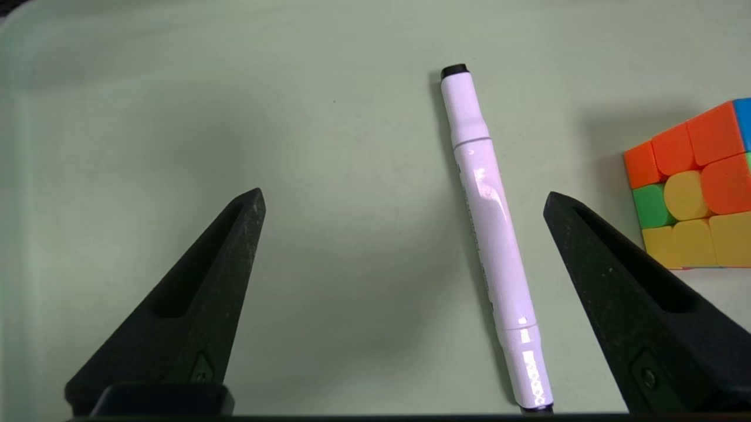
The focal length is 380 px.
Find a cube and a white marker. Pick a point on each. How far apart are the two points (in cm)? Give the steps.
Cube: pixel (699, 181), depth ~ 13.8 cm
White marker: pixel (490, 234), depth ~ 15.8 cm
Difference across the image ~ 7.4 cm
Depth difference = 15.8 - 13.8 = 2.0 cm
Total distance = sqrt(difference across the image**2 + depth difference**2) = sqrt(7.4**2 + 2.0**2) = 7.7 cm
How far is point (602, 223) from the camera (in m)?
0.100
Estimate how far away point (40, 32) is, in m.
0.182
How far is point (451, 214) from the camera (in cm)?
17.4
